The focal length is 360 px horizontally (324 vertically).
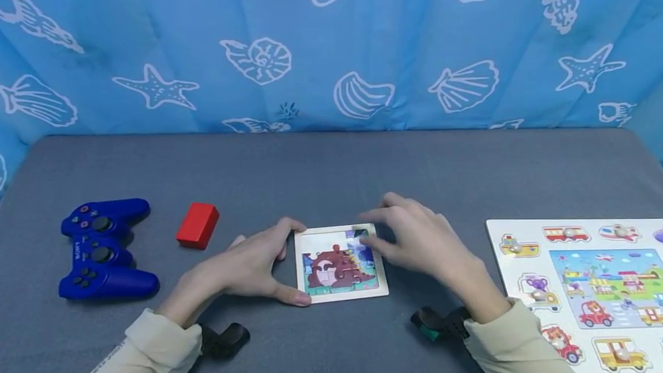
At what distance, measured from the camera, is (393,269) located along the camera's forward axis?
444 millimetres

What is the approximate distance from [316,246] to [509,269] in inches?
9.87

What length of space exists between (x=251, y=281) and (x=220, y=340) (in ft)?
0.237

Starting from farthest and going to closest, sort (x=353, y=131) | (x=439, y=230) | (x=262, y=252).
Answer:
(x=353, y=131), (x=262, y=252), (x=439, y=230)

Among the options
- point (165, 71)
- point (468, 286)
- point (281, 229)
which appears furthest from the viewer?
point (165, 71)

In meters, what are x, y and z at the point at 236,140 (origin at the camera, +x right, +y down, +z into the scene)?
(-0.156, -0.085, 0.605)

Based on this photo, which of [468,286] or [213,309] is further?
[213,309]

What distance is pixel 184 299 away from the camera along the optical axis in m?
0.339

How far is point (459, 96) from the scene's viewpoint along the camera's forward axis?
0.536 metres

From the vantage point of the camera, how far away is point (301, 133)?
615mm

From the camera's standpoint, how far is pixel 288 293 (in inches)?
16.36

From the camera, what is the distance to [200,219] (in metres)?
0.472

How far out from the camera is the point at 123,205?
0.469 meters

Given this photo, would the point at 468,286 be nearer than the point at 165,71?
Yes

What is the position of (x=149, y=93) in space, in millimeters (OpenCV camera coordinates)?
(-257, -146, 525)

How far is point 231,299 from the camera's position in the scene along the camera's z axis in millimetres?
434

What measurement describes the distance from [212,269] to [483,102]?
1.523 ft

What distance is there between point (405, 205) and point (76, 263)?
38.6 centimetres

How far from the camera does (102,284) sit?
40.9 centimetres

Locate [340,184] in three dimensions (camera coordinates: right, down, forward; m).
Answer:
(0.013, -0.003, 0.533)

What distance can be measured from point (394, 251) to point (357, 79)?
275mm

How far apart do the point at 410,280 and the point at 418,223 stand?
10.8 cm

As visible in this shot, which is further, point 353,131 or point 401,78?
point 353,131
